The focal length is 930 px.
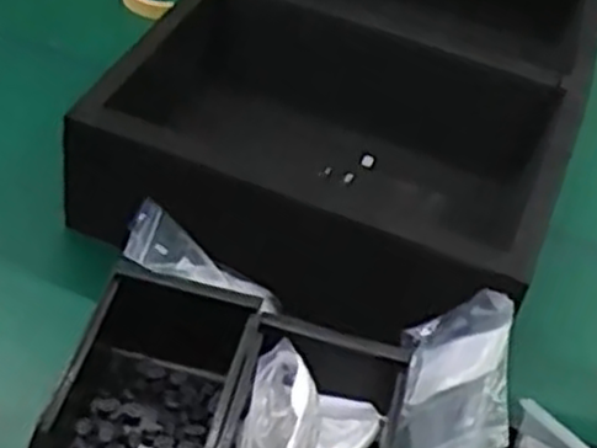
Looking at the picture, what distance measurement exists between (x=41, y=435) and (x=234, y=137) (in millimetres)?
358

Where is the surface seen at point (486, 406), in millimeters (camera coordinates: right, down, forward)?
(112, 109, 565)

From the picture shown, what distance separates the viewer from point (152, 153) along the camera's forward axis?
72.3 centimetres

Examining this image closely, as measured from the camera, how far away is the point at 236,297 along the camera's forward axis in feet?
2.133

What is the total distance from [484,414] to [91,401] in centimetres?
26.2

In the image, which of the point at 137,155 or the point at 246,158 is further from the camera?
the point at 246,158

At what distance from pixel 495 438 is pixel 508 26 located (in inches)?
29.33

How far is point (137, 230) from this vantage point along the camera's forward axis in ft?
2.164

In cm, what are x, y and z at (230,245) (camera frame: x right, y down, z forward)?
(-5.4, 1.7, 73.6)

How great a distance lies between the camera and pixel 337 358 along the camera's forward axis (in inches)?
25.37

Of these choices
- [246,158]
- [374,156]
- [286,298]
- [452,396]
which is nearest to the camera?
[452,396]

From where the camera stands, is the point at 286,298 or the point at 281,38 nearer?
the point at 286,298

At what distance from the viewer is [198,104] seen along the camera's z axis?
2.632ft

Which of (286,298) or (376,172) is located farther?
(376,172)

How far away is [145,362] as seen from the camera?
0.678 m

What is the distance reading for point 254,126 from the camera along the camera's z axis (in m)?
0.844

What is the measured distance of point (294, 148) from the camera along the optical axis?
860 millimetres

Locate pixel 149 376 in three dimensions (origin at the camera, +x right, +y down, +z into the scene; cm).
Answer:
(-10.8, 11.0, 67.1)

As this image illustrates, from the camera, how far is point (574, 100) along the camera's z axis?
839 millimetres

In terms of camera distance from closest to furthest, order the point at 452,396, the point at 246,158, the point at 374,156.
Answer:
the point at 452,396 < the point at 246,158 < the point at 374,156

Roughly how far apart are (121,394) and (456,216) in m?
0.348

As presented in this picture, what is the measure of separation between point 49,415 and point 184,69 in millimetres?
355

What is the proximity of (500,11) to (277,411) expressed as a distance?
75.1cm
